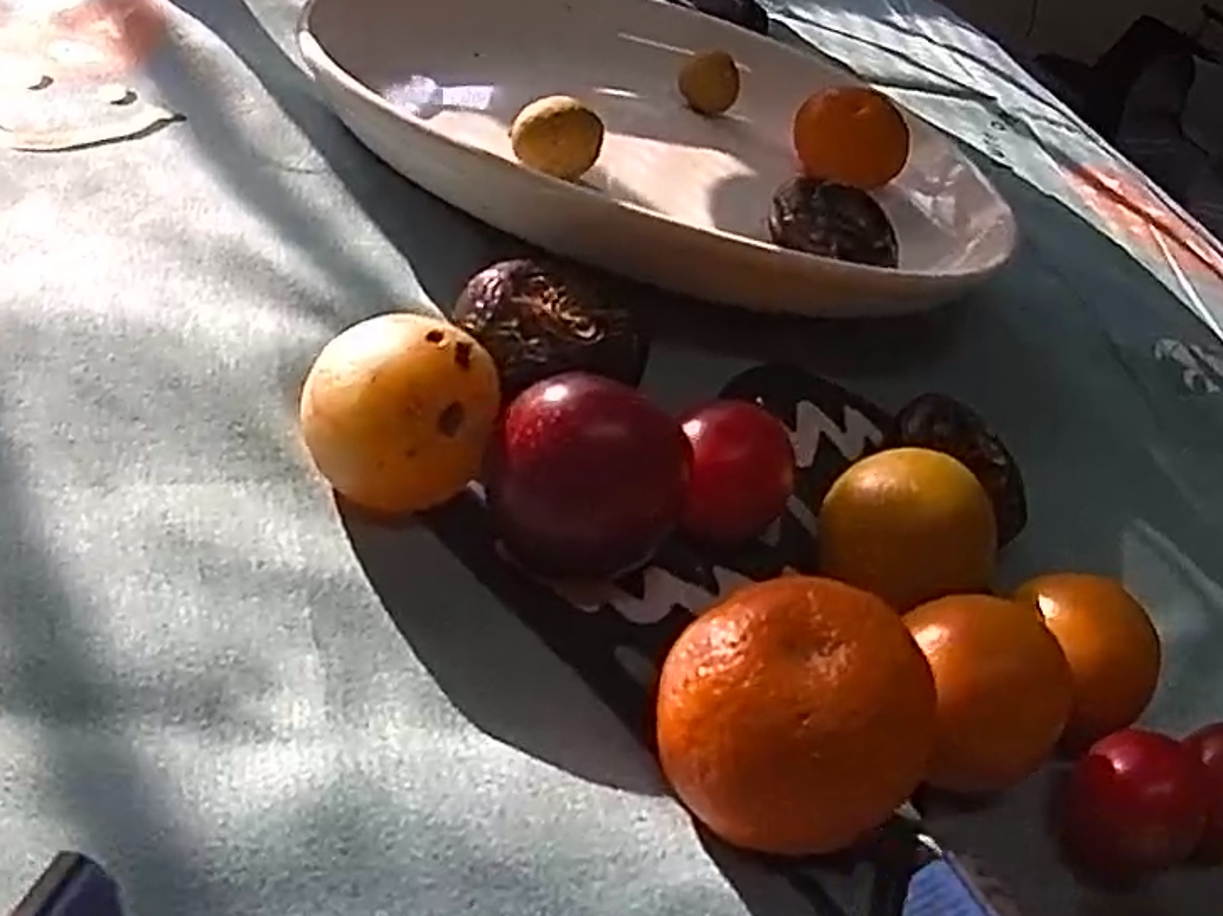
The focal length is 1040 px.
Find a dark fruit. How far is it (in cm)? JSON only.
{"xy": [590, 457], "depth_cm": 18.5}
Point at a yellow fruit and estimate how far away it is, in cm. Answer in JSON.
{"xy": [403, 396], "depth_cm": 18.6}
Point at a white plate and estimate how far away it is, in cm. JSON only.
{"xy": [421, 61], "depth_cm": 35.2}
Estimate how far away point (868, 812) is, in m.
0.152
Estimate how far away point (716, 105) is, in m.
0.387
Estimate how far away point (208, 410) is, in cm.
21.0
